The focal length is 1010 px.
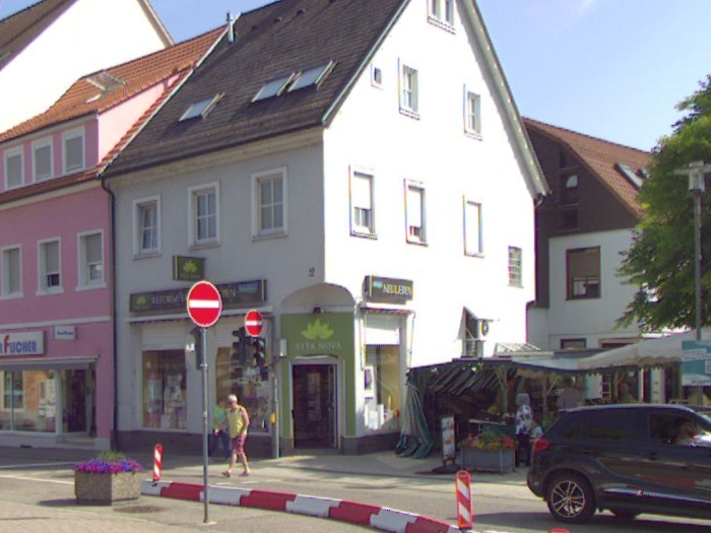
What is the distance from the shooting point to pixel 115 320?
28162 millimetres

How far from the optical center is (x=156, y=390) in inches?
1090

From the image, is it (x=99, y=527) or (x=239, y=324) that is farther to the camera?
(x=239, y=324)

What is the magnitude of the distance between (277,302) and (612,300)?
15011 millimetres

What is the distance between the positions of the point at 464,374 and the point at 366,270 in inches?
169

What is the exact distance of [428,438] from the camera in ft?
80.1

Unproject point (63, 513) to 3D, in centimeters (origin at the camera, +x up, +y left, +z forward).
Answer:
(-335, 411, 1364)

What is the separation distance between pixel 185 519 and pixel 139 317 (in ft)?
46.8

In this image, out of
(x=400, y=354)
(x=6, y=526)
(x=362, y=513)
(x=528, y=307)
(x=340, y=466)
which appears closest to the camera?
(x=6, y=526)

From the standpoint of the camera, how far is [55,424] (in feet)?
97.5

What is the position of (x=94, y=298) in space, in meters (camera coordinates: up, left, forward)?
(-0.84, 7.59, 28.86)

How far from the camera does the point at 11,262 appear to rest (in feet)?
105

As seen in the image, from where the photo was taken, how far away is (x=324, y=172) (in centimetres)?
2411

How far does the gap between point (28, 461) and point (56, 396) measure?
16.8ft

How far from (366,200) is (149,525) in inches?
566

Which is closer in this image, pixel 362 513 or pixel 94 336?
pixel 362 513

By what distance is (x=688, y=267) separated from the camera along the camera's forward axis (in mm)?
24543

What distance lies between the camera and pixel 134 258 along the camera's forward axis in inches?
1099

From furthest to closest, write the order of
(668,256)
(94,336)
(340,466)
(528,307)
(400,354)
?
(528,307), (94,336), (400,354), (668,256), (340,466)

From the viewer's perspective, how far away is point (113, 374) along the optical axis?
2827 cm

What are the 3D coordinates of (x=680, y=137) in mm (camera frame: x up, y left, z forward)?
(2530, -6643, 23527)

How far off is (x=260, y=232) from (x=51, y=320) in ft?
29.3

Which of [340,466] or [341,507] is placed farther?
[340,466]
